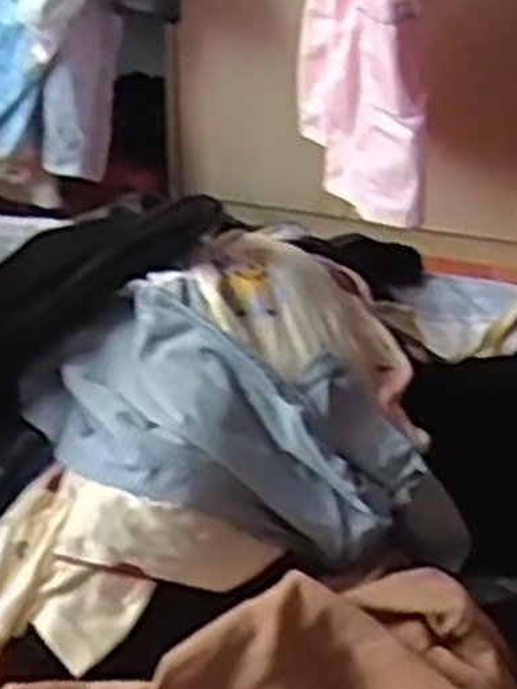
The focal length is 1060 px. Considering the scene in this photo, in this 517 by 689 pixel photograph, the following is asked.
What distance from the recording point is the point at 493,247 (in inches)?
79.39

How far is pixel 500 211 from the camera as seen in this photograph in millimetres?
1943

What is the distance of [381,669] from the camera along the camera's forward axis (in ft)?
2.475

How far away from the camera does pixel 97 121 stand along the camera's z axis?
2026 millimetres

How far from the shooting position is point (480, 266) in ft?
6.737

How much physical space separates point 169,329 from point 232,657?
272 mm

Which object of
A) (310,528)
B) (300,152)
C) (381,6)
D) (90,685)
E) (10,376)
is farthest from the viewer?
(300,152)

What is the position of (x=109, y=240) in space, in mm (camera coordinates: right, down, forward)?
(-141, -98, 995)

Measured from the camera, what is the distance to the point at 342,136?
163.2 cm

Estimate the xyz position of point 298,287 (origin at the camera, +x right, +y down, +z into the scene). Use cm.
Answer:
(3.5, -5.1, 94.0)

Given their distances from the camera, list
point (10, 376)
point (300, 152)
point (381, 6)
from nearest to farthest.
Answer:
point (10, 376) → point (381, 6) → point (300, 152)

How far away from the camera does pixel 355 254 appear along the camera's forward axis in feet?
3.928

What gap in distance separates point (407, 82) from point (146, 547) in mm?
848

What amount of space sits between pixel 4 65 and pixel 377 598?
1458 mm

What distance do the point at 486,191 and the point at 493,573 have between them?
3.751ft

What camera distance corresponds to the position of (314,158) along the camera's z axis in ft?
6.685

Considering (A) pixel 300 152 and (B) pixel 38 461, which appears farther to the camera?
(A) pixel 300 152

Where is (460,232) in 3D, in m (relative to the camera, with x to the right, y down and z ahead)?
(0.380, -0.212, 1.994)

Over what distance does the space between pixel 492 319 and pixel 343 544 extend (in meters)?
0.430

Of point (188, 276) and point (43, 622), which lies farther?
point (188, 276)

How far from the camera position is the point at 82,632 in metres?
0.781

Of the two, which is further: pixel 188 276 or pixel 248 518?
pixel 188 276

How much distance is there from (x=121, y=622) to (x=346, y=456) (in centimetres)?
21.0
